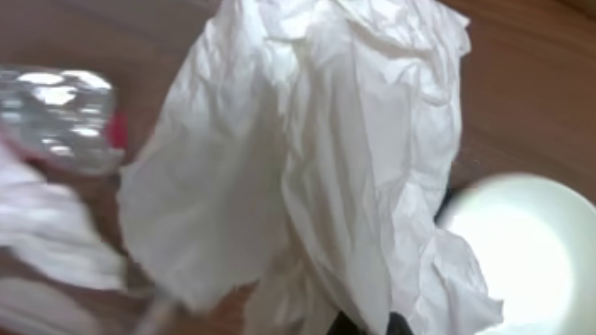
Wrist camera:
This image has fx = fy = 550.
### From the camera's point of view, which is nearer: the point at (273, 228) or the point at (101, 10)?
The point at (273, 228) is the nearer one.

### Say how far the point at (165, 273) is from the point at (364, 59). Answer in centimetres.
About 7.0 centimeters.

### Quick one: the point at (364, 59) or the point at (101, 42), which is farther out from the camera?
Probably the point at (101, 42).

### distance the point at (54, 287) and the point at (154, 189)
Answer in centimetres.
It comes to 24.7 centimeters.

### In this picture, how far from the camera is the point at (165, 273), in centimetres?
That's 13.5 centimeters.

### need distance the point at (101, 42) to the point at (273, 228)
Answer in centimetres.
My estimate is 30.5 centimeters.

### At what distance from the camera does the point at (154, 189) appear, in centimetres?
Somewhere near 13.2 centimeters.

